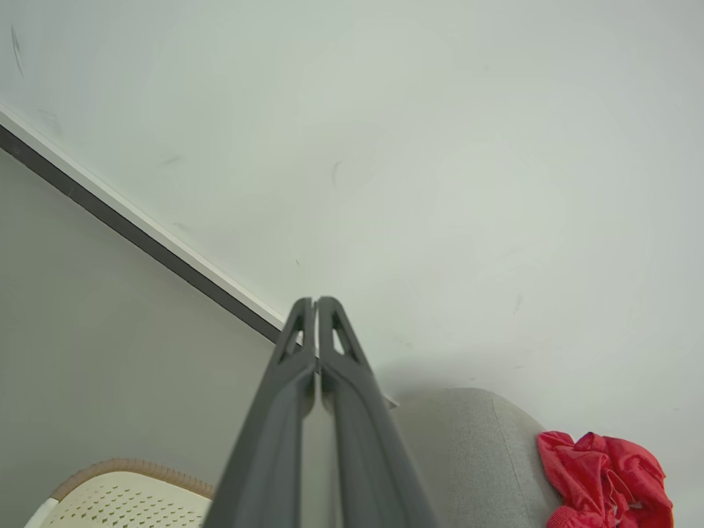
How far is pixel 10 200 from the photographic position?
488 millimetres

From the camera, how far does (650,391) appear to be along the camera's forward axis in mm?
831

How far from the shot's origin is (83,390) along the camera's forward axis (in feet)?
1.410

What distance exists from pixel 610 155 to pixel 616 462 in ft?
1.421

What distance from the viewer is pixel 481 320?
72.7 centimetres

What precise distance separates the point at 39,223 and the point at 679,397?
52.18 inches

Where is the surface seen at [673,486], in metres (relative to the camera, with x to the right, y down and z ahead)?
(0.938, 0.648, 1.062)

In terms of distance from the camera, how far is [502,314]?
720 millimetres

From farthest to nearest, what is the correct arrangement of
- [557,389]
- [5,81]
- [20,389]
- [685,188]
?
[557,389] → [685,188] → [5,81] → [20,389]

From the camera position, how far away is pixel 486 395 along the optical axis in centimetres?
65.6

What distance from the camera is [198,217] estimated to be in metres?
0.604

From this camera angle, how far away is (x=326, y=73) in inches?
19.25

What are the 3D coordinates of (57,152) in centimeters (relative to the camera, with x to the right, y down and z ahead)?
(-48.0, -18.5, 52.8)

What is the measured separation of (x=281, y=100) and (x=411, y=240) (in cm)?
30.4

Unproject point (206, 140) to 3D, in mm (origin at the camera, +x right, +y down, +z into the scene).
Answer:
(-223, -191, 533)

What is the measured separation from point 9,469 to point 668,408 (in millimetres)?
1233

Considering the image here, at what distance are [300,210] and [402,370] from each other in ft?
1.456

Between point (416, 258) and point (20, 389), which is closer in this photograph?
point (20, 389)

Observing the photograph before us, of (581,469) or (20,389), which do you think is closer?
(20,389)

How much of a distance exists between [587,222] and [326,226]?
16.44 inches

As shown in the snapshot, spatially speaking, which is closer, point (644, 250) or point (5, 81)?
point (5, 81)

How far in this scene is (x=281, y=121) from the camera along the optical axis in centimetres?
52.1

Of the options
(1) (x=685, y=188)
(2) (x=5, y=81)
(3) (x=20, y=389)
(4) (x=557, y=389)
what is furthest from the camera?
(4) (x=557, y=389)
